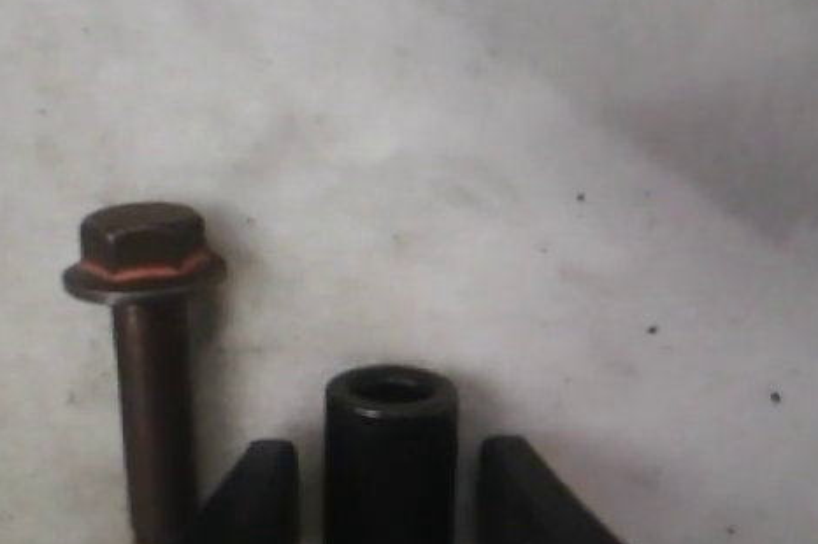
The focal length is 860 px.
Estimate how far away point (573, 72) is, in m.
0.113
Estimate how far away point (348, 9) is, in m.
0.114
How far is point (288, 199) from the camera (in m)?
0.119
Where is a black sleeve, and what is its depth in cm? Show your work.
Pixel: (390, 513)
Edges: (323, 510), (453, 510)
Size in pixels = 453 - 323 = 130 px
Real size ≈ 1.8 cm
Distance = focal length · real size / size in pixels = 860 · 1.8 / 130 = 11.9 cm
